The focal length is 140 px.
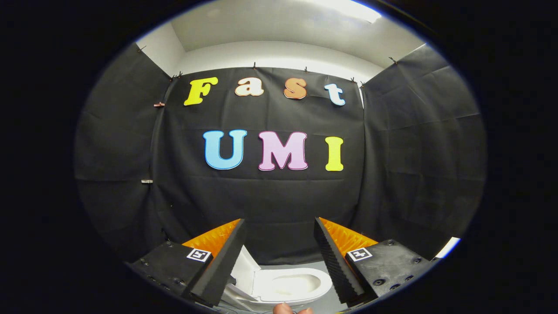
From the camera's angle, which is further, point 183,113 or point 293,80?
point 293,80

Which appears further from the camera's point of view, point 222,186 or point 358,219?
point 358,219

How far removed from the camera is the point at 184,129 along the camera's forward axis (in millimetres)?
915

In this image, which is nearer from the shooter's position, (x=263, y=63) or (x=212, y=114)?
(x=212, y=114)

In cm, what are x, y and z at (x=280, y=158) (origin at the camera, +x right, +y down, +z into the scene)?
(-1.3, -3.2, 102.5)

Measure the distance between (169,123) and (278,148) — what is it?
3.203 feet

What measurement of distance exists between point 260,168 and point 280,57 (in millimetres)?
1358

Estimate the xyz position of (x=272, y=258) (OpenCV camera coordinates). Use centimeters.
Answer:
(-8.4, 95.8, 97.4)

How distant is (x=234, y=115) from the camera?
99.8cm

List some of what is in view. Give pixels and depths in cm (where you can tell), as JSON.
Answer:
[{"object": "white toilet", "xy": [301, 288]}, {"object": "lid", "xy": [244, 267]}, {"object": "grey floor", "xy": [320, 267], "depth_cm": 91.6}]

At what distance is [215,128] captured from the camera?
964 mm

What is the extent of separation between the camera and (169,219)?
0.834 meters

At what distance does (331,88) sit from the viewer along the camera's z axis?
1.142m

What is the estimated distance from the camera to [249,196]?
961 millimetres

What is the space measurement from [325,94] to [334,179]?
0.867 m

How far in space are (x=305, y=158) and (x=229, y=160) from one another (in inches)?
21.99

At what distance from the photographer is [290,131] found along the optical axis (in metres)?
1.058

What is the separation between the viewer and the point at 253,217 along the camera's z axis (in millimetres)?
957
